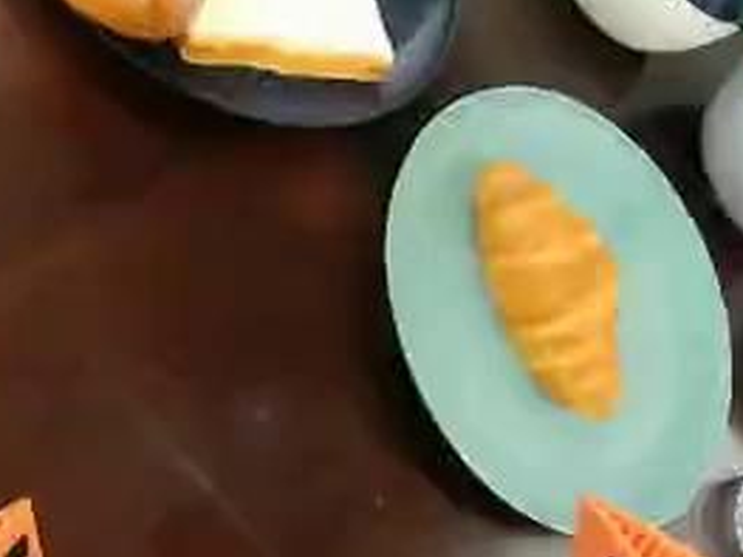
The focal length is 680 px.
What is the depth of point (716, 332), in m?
0.433
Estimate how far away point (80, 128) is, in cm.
28.7
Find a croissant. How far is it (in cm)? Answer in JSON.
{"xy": [546, 261], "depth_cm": 34.3}
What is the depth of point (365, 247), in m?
0.344
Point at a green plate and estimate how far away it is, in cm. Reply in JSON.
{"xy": [535, 450], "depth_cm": 35.6}
